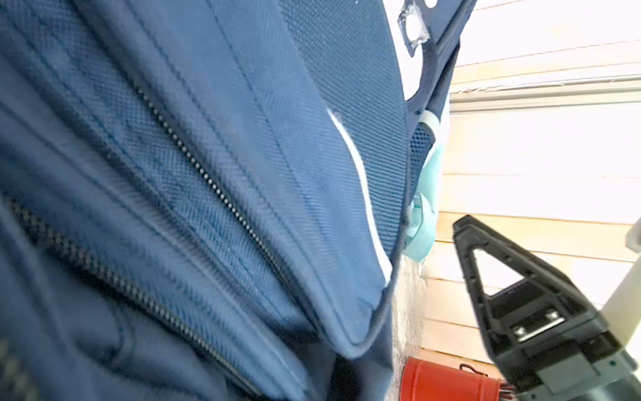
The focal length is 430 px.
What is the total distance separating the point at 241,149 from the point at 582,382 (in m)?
0.289

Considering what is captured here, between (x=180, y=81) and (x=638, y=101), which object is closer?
(x=180, y=81)

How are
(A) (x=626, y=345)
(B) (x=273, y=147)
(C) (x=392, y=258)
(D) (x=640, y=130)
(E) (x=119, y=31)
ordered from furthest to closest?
1. (D) (x=640, y=130)
2. (A) (x=626, y=345)
3. (C) (x=392, y=258)
4. (B) (x=273, y=147)
5. (E) (x=119, y=31)

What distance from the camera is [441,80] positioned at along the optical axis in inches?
13.24

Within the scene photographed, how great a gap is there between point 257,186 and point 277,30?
0.034 metres

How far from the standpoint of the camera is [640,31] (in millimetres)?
744

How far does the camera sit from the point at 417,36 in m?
0.289

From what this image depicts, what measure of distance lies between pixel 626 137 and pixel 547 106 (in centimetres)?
11.9

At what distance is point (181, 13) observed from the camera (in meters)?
0.072

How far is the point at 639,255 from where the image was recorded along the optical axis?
32.1 centimetres

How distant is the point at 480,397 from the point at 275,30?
61.9 centimetres

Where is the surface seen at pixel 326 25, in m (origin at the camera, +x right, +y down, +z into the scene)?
(0.001, -0.053, 0.140)

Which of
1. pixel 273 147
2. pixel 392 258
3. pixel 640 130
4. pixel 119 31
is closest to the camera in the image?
pixel 119 31

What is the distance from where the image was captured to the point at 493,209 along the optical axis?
0.884 m

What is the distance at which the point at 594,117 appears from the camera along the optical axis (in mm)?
864

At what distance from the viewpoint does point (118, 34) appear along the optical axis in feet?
0.200

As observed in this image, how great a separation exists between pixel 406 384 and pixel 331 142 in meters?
0.583

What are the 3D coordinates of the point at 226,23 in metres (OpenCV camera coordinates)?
(-0.019, -0.034, 0.084)

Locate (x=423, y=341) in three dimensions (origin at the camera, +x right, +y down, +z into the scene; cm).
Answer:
(17.5, 23.7, 85.9)

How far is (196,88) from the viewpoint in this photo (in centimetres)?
7.5

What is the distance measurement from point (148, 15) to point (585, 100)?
36.80 inches

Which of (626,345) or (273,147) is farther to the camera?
(626,345)
